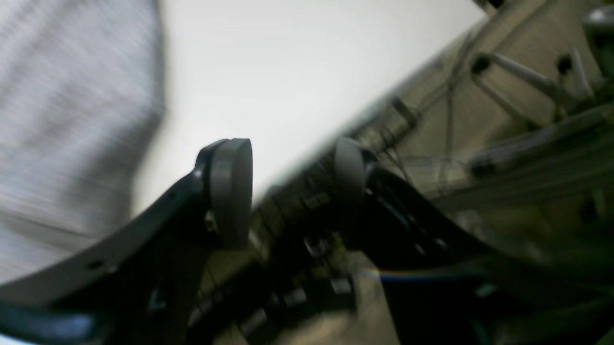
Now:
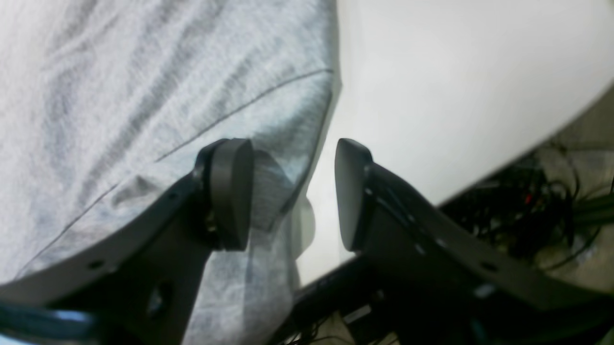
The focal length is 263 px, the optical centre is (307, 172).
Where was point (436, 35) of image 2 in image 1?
[267, 94]
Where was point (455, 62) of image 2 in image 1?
[277, 115]
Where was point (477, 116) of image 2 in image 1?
[287, 154]
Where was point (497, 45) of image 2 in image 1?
[304, 106]
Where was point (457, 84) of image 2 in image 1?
[277, 130]
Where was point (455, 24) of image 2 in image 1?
[280, 87]
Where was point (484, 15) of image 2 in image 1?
[298, 84]
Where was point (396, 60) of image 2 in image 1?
[238, 109]
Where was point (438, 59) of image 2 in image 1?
[267, 111]
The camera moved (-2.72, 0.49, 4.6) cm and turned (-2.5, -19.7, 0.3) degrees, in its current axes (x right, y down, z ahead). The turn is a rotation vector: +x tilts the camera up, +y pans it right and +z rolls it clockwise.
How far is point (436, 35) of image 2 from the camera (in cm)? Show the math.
Same point in image 1: (267, 94)
Lens distortion: small
Corrected for the turn = (267, 94) rotated by (2.5, 19.7, -0.3) degrees = (358, 81)
Disparity in x = 358 - 436 = -78 px
Pixels from centre = 358 - 307 = 51 px
Depth = (focal length × move right - pixels from centre × move ahead) / disparity = (263 × (-2.72) - 51 × 4.6) / (-78) = (-715.36 - 234.6) / (-78) = -949.96 / (-78) = 12.2 cm
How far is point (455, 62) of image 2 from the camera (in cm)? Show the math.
Same point in image 1: (277, 115)
Lens distortion: small
Corrected for the turn = (277, 115) rotated by (2.5, 19.7, -0.3) degrees = (368, 101)
Disparity in x = 368 - 455 = -87 px
Pixels from centre = 368 - 307 = 61 px
Depth = (focal length × move right - pixels from centre × move ahead) / disparity = (263 × (-2.72) - 61 × 4.6) / (-87) = (-715.36 - 280.6) / (-87) = -995.96 / (-87) = 11.4 cm
